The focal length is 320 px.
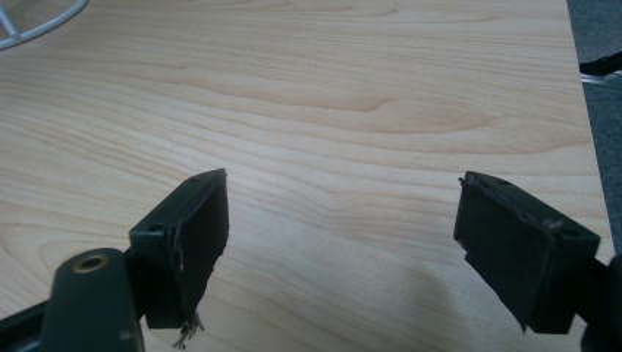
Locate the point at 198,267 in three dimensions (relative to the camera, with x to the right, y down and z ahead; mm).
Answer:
(-27, 22, 76)

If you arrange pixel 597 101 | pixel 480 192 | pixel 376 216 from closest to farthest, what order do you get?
pixel 480 192 → pixel 376 216 → pixel 597 101

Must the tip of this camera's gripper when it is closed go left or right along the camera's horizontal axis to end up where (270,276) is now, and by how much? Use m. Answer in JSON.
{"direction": "left", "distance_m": 0.024}

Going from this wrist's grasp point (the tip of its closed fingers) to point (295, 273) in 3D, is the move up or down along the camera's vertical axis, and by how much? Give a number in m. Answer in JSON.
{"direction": "down", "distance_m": 0.030}

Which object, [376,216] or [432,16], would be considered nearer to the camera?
[376,216]

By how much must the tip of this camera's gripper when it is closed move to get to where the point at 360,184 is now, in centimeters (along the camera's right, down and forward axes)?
(1.3, -0.3, 2.7)

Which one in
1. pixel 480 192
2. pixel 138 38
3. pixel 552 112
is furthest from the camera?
pixel 138 38

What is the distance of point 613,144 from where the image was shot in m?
0.845

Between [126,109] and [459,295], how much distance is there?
19.6 centimetres

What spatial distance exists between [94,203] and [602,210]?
214 mm

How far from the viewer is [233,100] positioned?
7.23 inches

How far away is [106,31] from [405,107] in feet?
0.800

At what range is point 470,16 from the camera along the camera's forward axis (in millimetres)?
212

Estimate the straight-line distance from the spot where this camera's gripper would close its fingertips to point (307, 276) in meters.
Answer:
0.033

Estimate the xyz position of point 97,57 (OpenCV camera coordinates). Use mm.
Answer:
(-154, -85, 229)

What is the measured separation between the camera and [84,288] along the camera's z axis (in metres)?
0.055

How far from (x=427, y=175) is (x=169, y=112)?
144mm

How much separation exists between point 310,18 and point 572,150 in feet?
0.595

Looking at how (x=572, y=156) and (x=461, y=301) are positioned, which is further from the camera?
(x=572, y=156)

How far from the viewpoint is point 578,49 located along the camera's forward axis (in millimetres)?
1110

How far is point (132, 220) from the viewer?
5.50 inches

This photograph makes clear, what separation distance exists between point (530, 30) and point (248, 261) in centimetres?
21.5

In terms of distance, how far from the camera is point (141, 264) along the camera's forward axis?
0.214 ft

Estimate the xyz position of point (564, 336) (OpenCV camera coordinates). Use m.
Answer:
(0.066, 0.042, 0.082)

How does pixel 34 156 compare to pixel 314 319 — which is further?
pixel 34 156

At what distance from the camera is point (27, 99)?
0.676 feet

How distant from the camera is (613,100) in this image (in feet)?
3.066
